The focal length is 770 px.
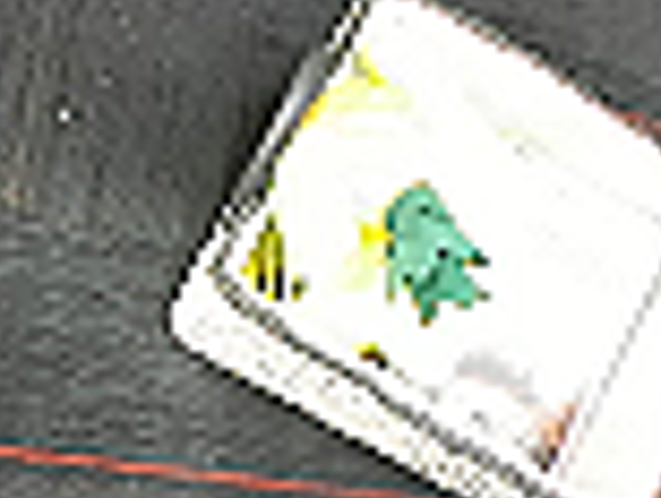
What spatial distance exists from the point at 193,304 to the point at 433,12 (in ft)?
0.946

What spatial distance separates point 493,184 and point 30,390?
393 millimetres

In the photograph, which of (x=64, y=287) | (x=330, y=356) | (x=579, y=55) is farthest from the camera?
(x=579, y=55)

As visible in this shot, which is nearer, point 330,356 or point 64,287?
point 330,356

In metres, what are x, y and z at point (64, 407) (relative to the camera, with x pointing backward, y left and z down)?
(-0.605, 0.215, 0.128)

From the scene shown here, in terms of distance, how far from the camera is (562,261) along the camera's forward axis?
0.685m

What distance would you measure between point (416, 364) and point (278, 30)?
0.367 metres

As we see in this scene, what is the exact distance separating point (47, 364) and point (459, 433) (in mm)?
330

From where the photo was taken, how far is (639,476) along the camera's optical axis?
1.920 ft

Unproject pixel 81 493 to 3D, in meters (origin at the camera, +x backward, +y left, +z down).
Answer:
(-0.593, 0.199, 0.195)

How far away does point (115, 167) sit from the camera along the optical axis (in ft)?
2.196

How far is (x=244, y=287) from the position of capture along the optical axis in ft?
1.649

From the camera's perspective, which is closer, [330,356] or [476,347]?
[330,356]

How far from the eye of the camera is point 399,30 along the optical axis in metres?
0.622

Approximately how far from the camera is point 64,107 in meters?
0.666

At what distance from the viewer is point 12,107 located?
25.63 inches

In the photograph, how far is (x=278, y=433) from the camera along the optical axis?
0.662 metres

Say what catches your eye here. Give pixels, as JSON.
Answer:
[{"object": "basket", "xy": [467, 261]}]
